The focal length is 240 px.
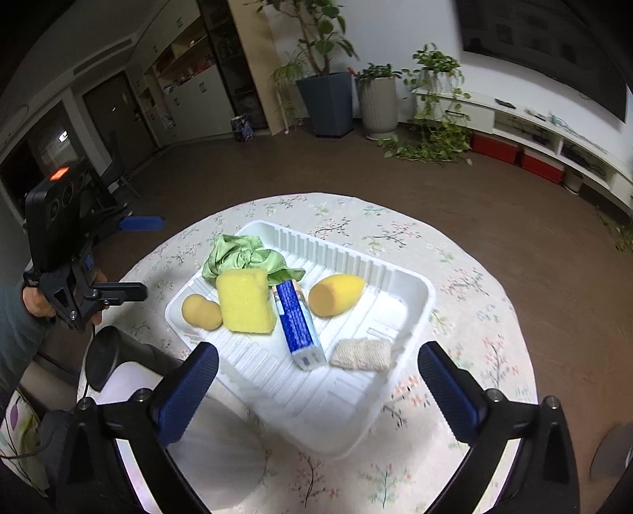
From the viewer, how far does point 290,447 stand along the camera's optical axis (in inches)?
7.05

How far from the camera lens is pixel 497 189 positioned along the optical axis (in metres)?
0.998

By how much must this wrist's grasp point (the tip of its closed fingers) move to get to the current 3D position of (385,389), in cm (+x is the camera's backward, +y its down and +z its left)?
(-4.3, 5.4, -5.3)

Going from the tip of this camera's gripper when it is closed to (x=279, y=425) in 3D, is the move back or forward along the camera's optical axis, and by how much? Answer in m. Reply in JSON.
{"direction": "forward", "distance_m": 0.041}

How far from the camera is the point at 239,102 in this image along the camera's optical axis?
1.988 meters

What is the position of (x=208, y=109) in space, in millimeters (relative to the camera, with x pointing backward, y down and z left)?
(-2252, -2030, 1332)

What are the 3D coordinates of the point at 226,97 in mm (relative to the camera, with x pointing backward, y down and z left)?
(-1961, -1916, 972)

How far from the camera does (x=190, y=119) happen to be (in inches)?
101.45

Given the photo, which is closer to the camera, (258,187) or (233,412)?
(233,412)

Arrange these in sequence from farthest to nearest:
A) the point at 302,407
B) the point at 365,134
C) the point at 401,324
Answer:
the point at 365,134 → the point at 401,324 → the point at 302,407

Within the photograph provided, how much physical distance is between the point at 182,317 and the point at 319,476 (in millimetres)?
246

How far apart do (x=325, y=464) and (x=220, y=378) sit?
0.125m

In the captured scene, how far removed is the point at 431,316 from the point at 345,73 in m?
1.861

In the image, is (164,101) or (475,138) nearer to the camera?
(475,138)

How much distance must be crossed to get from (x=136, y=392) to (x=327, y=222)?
12.87 inches

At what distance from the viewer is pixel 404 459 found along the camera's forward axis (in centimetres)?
15.3

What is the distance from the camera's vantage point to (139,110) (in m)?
2.982

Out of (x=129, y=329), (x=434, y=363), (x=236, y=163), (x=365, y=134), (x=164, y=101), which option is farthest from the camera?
(x=164, y=101)

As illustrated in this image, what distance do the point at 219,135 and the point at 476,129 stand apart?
282.9cm

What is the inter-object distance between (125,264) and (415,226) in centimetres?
183.1

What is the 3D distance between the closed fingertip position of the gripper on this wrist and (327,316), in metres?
0.130

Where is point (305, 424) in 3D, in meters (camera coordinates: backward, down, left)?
(-0.190, 0.136, 0.011)

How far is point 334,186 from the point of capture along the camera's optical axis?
4.146 ft

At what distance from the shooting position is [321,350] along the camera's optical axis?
7.66 inches

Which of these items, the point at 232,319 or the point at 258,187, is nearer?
the point at 232,319

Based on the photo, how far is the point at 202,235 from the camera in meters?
0.409

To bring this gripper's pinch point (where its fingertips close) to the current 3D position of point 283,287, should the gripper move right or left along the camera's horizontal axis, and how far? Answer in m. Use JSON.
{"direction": "left", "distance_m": 0.032}
